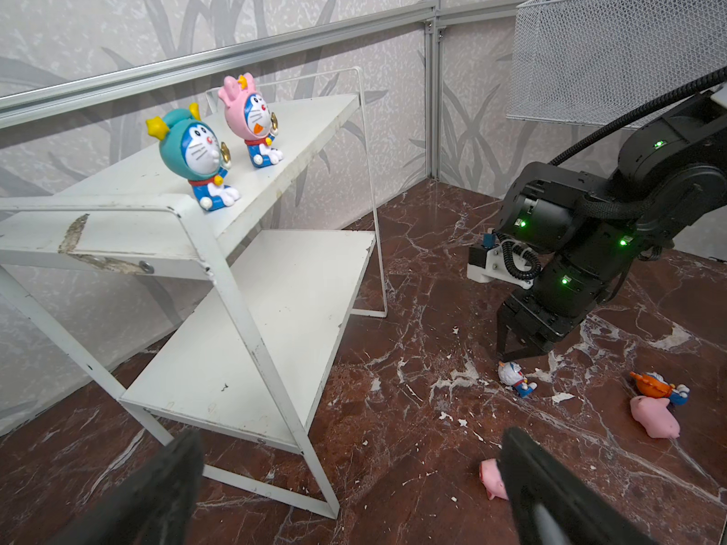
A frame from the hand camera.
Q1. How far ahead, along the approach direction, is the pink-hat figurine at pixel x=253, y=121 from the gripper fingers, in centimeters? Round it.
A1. 15 centimeters

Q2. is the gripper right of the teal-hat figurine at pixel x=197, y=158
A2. Yes

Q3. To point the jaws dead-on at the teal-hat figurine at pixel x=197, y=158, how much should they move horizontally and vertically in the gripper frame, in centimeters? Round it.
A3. Left by 7 centimeters; up by 7 centimeters

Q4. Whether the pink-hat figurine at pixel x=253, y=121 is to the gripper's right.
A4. No

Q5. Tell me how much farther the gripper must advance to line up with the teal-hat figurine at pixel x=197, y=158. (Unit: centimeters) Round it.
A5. 10 centimeters

